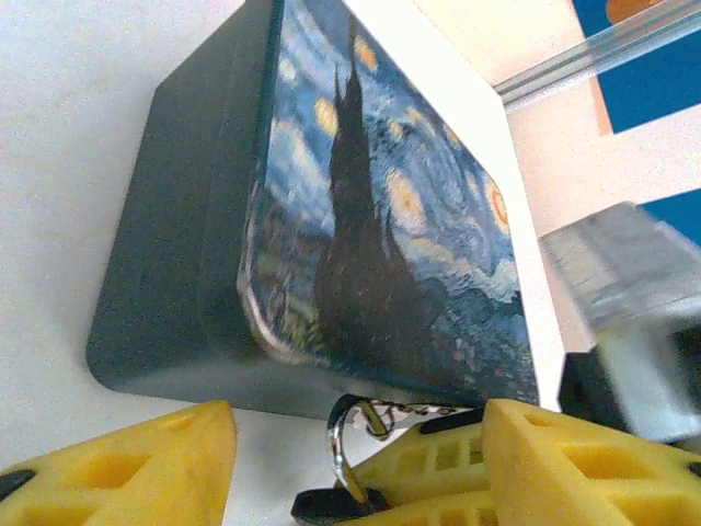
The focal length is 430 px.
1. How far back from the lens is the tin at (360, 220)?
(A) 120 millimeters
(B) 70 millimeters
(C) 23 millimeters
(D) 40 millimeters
A
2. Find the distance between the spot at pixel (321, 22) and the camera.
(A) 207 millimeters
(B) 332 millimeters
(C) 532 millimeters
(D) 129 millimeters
D
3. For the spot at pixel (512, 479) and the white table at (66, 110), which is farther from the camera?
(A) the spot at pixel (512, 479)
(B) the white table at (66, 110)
B
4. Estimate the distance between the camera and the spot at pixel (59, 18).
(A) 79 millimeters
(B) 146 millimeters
B
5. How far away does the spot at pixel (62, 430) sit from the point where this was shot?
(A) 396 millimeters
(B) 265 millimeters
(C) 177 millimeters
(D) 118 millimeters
D
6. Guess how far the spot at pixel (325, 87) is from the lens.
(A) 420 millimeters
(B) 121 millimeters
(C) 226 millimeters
B
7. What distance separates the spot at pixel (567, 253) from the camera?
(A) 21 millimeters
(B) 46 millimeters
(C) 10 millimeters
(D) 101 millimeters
D
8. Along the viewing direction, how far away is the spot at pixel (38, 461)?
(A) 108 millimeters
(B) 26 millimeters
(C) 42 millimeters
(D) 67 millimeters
D
